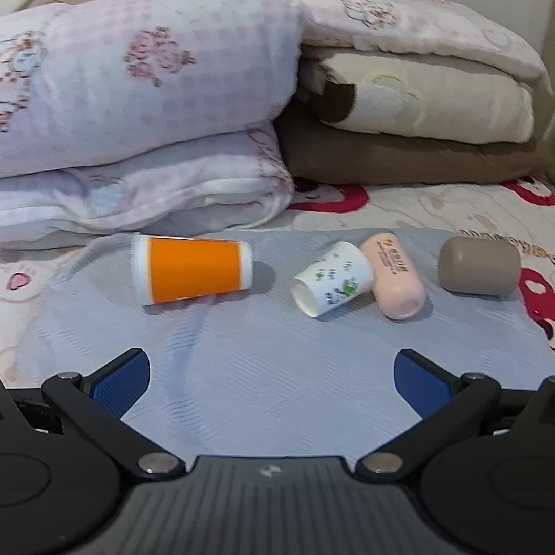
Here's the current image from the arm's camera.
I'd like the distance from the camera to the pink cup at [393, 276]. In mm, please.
Somewhere near 433 millimeters.
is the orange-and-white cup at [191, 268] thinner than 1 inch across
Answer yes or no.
No
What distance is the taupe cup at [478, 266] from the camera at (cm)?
45.1 centimeters, roughly.
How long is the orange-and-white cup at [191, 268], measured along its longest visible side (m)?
close to 0.141 meters
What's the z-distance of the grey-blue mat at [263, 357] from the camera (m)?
Looks like 0.411 meters.
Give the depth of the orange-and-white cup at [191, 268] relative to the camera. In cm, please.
Depth: 42.9 centimeters.
